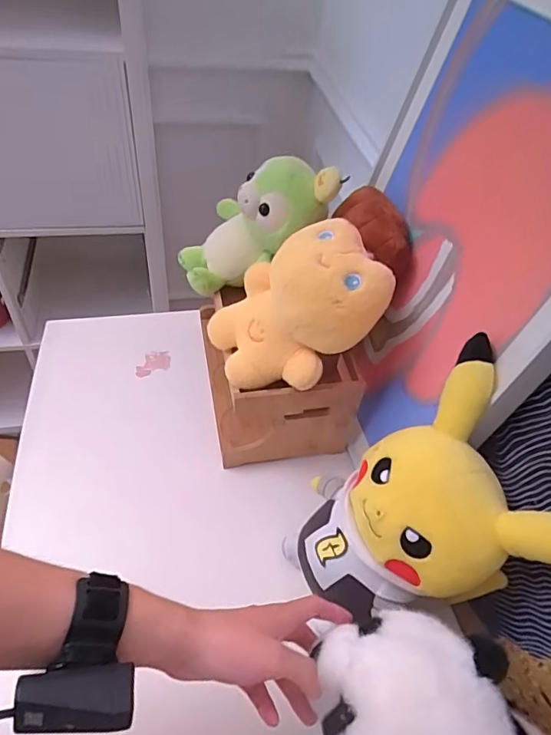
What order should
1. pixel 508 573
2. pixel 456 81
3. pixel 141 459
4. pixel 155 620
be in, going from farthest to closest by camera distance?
1. pixel 141 459
2. pixel 456 81
3. pixel 508 573
4. pixel 155 620

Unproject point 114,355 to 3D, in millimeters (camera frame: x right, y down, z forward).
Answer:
(-284, -21, 873)

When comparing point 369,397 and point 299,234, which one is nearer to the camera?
point 299,234

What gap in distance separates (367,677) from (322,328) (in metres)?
0.34

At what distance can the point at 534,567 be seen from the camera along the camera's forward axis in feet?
1.69

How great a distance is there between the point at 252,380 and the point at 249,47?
883 millimetres

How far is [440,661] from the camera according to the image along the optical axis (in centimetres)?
37.3

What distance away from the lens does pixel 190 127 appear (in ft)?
4.66

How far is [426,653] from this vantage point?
37.8 cm

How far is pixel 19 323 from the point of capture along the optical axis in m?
1.28

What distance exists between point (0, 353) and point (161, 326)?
2.204 ft

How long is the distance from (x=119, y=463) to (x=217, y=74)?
3.175ft

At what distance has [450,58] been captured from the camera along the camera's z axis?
24.17 inches

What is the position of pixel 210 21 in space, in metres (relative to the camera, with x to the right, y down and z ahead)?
(-0.136, -0.725, 1.036)

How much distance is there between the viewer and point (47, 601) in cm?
32.7

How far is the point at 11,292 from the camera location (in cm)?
120.0

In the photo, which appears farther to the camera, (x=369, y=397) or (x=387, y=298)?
(x=369, y=397)

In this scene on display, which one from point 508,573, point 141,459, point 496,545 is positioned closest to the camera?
point 496,545

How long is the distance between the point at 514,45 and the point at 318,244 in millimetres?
286

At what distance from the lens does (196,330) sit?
0.93 m

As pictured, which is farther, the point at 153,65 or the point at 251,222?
the point at 153,65

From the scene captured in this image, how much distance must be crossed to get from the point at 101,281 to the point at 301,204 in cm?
85.6

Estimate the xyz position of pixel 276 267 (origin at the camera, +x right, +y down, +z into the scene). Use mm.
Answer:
(1, -127, 630)
